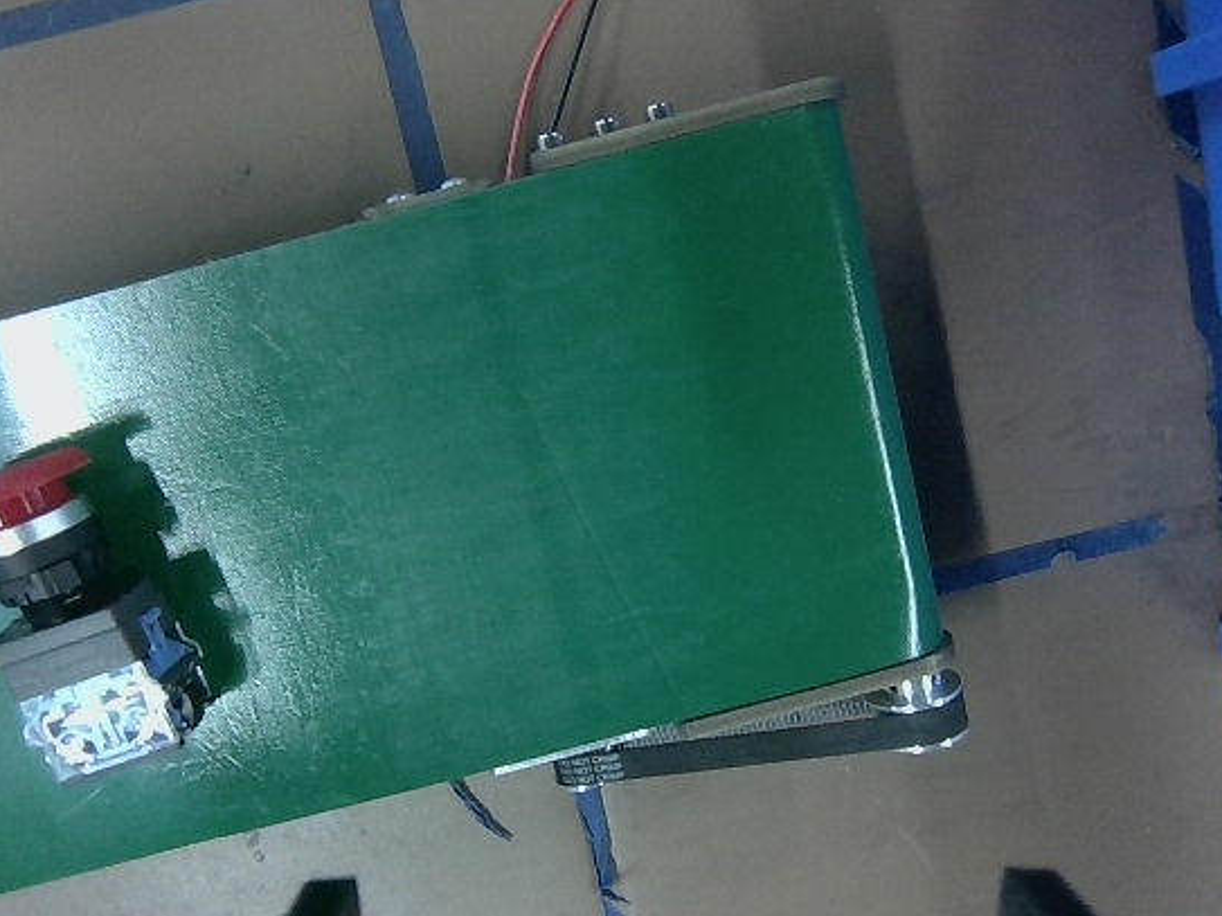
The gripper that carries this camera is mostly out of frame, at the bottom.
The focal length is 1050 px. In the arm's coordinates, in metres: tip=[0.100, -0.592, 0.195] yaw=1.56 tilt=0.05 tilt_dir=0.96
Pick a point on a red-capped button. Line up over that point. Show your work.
Red-capped button: at (23, 491)
Going straight down, the gripper lands at: (623, 667)
Offset right in the image: about -0.146 m
Offset up in the image: about 0.054 m
Image right, in the arm's axes = (cos(yaw), sin(yaw)) = (cos(1.56), sin(1.56)) = (0.011, 1.000)
Image up, in the arm's axes = (-sin(yaw), cos(yaw)) = (-1.000, 0.011)
Move = offset right * image right + offset up * image up = -0.146 * (0.011, 1.000) + 0.054 * (-1.000, 0.011) = (-0.056, -0.145) m
Target = tip + move = (0.100, -0.592) + (-0.056, -0.145) = (0.044, -0.737) m
Distance to move = sqrt((-0.056)^2 + (-0.145)^2) = 0.155 m
Lined up before moving (within 0.02 m)? 0.155 >= 0.02, so no
